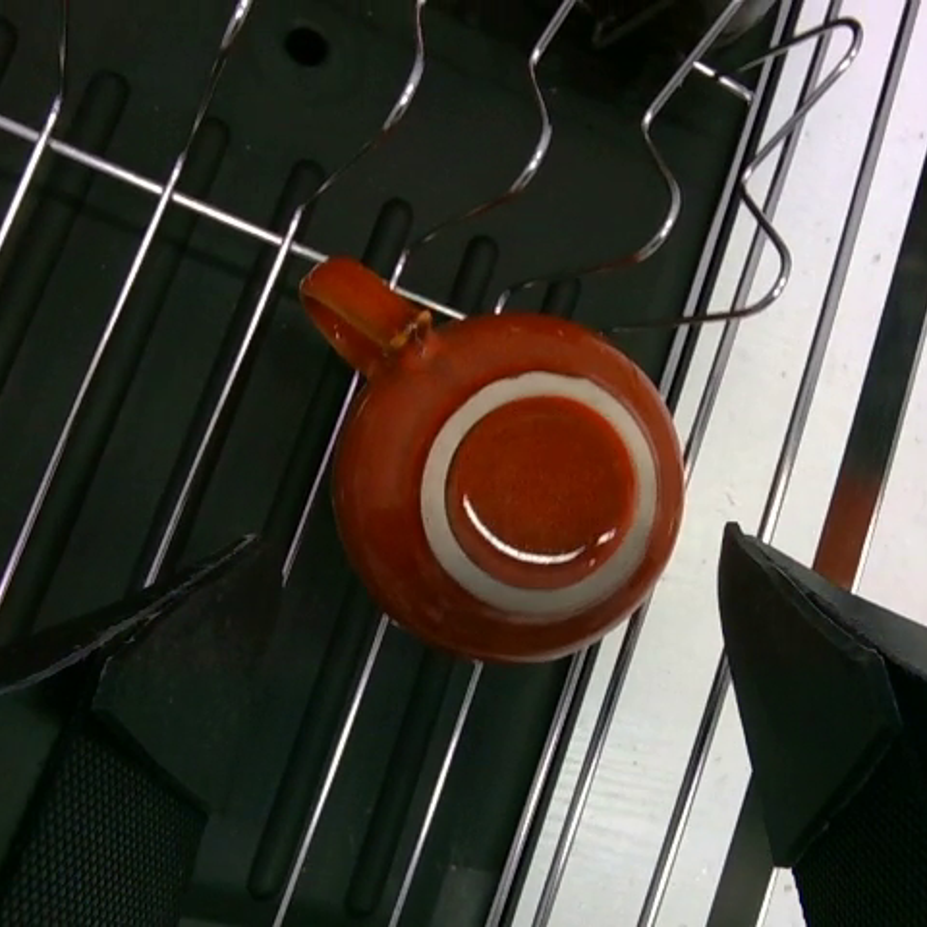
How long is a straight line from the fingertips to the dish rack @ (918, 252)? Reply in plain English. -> I estimate 11.7 cm.
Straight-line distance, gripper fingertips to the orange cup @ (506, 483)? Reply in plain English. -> Roughly 2.2 cm.
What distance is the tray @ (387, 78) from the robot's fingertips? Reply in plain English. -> The gap is 18.3 cm.
